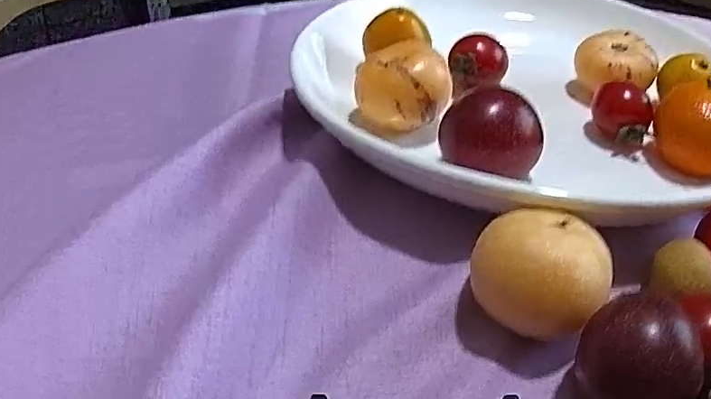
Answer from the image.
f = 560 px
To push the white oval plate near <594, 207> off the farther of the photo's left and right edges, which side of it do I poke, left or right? Right.
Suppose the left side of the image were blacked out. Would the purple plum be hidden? No.
